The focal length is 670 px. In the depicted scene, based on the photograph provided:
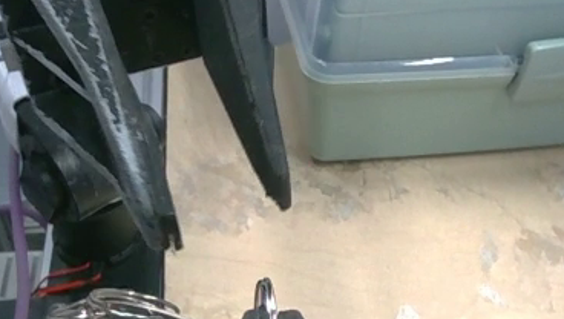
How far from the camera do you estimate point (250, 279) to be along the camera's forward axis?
1.666 ft

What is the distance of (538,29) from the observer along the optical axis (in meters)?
0.520

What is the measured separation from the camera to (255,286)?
0.486 meters

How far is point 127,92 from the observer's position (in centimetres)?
15.3

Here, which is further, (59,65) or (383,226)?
(383,226)

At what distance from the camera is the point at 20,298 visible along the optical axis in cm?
46.5

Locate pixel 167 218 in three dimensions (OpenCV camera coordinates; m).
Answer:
(-0.026, 0.013, 0.149)

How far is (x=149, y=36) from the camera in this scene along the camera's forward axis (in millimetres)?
208

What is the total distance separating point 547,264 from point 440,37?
0.202m

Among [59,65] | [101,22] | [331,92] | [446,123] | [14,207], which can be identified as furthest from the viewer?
[446,123]

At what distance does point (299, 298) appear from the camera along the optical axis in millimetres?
499

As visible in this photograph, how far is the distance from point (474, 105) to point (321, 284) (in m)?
0.197

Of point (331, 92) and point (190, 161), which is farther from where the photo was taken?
point (190, 161)

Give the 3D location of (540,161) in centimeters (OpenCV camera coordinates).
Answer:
(23.9, 0.2, 61.6)

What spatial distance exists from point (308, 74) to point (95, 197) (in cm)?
19.2

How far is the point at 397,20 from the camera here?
0.496 metres

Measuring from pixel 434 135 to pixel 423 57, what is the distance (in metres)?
0.087
